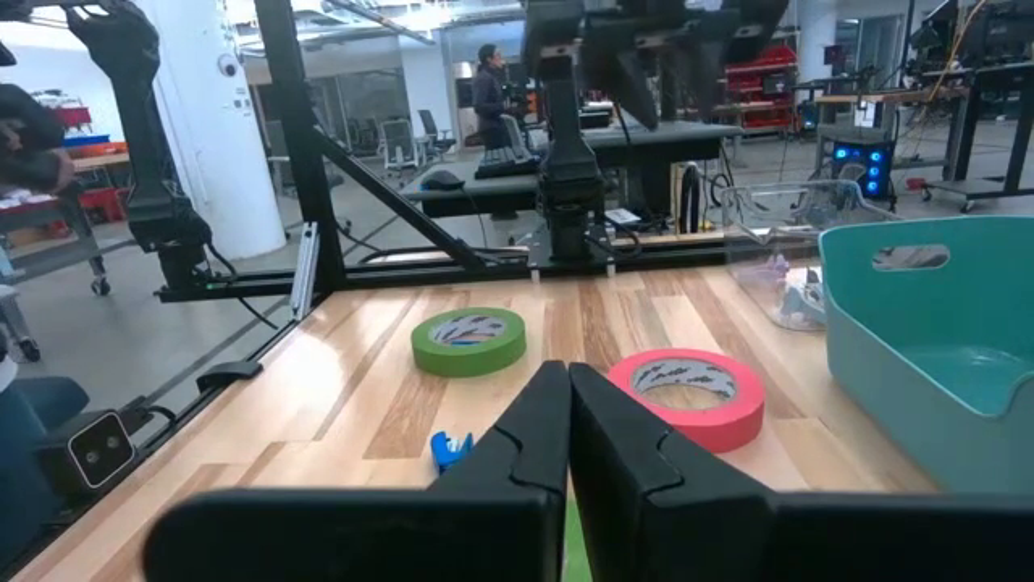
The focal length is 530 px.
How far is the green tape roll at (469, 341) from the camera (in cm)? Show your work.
True span: about 11.1 cm
Edges: (414, 351), (524, 333)
Span in pixels = sqrt((524 - 414)^2 + (351 - 333)^2) = 111 px
Depth = focal length * true span / span in pixels = 530 * 11.1 / 111 = 53.0 cm
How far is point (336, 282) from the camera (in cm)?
78.2
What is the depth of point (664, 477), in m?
0.060
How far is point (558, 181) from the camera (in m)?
0.698
